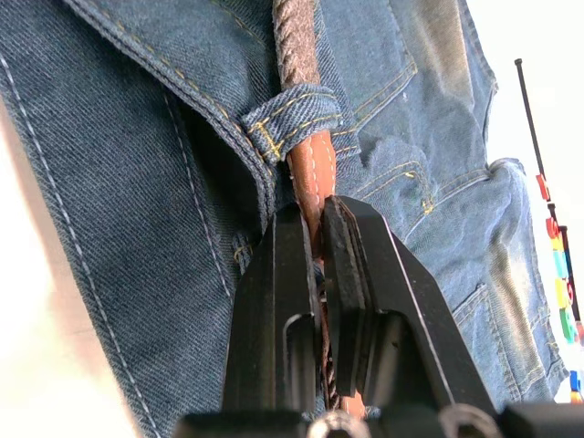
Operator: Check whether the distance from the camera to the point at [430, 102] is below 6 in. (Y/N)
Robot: N
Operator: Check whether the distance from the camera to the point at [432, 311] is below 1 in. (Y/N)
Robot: N
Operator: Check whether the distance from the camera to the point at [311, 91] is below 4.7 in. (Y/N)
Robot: Y
